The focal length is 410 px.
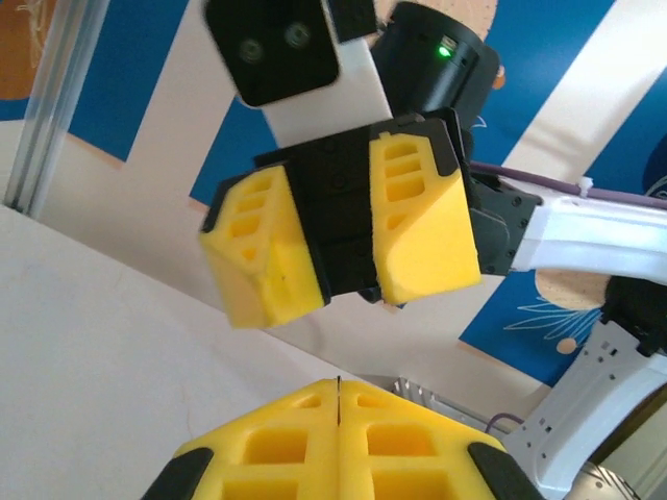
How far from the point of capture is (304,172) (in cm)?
16.6

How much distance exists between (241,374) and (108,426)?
188mm

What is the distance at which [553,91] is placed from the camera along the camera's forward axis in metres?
0.62

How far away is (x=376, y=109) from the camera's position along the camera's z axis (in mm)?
163

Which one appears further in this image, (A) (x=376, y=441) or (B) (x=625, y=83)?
(B) (x=625, y=83)

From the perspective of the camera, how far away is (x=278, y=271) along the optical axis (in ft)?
0.38

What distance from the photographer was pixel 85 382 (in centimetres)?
43.4

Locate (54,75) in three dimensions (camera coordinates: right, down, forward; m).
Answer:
(-0.407, -0.253, 0.590)

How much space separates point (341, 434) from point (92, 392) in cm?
46.0

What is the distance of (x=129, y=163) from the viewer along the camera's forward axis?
65.7 cm

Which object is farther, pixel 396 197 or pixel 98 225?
pixel 98 225

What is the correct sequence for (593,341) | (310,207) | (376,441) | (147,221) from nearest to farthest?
(376,441)
(310,207)
(593,341)
(147,221)

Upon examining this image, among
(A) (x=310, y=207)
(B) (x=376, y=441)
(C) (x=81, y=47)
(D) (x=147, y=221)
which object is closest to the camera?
(B) (x=376, y=441)

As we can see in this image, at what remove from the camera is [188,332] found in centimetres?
58.6

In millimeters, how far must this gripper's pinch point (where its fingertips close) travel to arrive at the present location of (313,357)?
617

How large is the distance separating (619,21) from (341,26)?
2.136ft

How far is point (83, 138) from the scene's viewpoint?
0.64m

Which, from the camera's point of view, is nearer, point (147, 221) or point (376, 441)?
point (376, 441)

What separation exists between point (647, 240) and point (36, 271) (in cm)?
66.5

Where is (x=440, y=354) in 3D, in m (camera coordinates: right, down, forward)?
(0.201, 0.199, 0.773)

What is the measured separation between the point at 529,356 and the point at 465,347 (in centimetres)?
12.8

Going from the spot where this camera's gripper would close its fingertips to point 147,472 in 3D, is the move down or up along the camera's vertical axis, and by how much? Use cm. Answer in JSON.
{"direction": "down", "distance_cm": 17.8}

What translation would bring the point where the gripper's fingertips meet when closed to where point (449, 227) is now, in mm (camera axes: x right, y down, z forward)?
(28, -40, 11)

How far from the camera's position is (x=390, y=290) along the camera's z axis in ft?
0.31

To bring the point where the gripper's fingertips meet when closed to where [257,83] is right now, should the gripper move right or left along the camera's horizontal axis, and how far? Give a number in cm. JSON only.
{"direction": "left", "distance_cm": 3.1}

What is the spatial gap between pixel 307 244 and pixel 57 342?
438mm

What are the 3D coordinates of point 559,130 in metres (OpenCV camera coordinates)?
(0.352, -0.186, 0.636)
